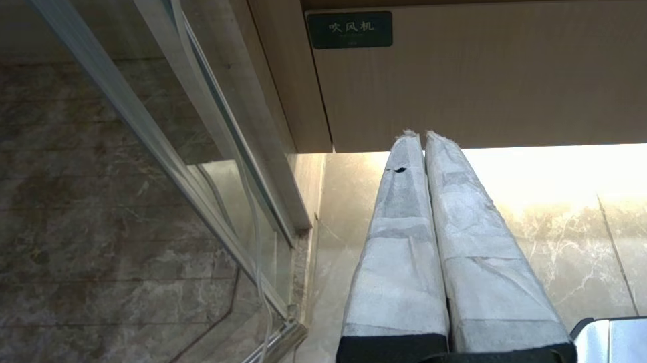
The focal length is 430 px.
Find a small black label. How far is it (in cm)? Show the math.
Pixel: (341, 31)
Opposite edges: (309, 31), (391, 29)
Size in the image = √((391 - 309)² + (31 - 29)²) = 82 px
Actual size ≈ 9.8 cm
Depth = focal length × actual size / size in the image = 430 × 9.8 / 82 = 51.4 cm
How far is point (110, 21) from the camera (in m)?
0.292
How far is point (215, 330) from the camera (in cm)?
71.3
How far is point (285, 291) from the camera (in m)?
0.708
